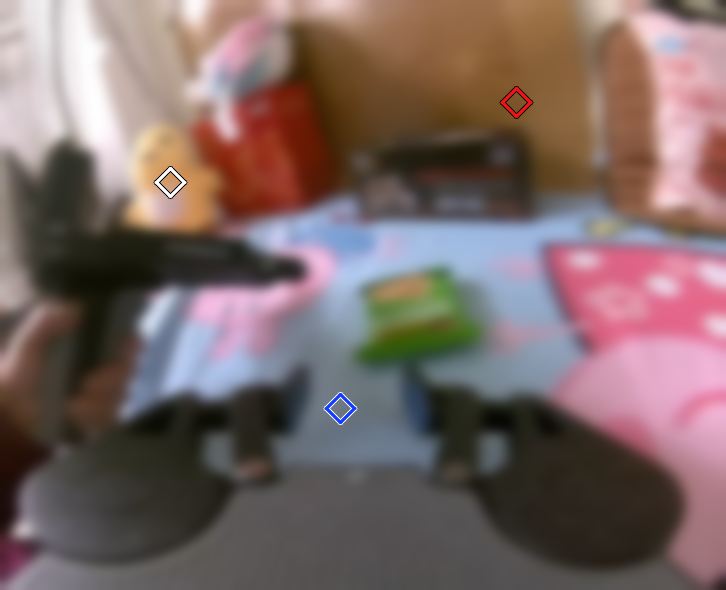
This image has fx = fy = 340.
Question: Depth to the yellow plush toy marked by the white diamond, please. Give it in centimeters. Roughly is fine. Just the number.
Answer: 47

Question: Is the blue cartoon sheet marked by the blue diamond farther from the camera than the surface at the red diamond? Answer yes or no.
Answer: No

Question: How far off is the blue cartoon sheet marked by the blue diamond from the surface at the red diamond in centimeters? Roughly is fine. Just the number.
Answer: 37

